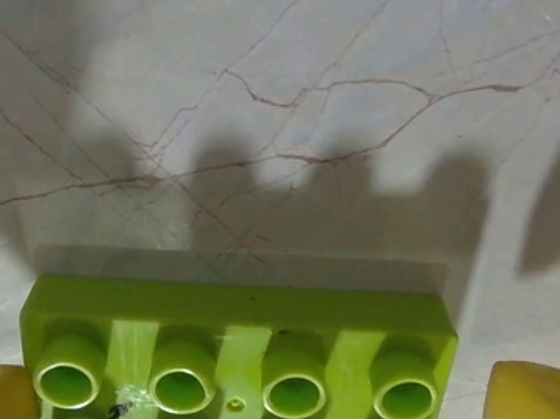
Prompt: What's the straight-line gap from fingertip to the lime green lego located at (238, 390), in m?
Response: 0.003 m

